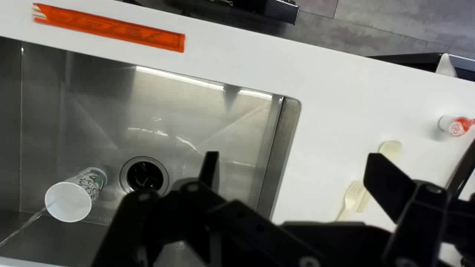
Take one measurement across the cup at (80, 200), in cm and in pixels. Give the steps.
Actual size ≈ 8.1 cm
Edge pixels: (69, 178), (87, 214)
Apparent size = √((87 - 69)² + (214 - 178)²) = 40 px
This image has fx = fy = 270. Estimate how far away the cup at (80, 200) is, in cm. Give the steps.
Distance = focal length × actual size / apparent size = 270 × 8.1 / 40 = 54.7 cm
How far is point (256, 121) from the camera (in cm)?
60.7
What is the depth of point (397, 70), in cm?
42.3
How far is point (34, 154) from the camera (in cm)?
61.3
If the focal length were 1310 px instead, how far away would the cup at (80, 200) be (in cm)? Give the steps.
Distance = focal length × actual size / apparent size = 1310 × 8.1 / 40 = 265.3 cm
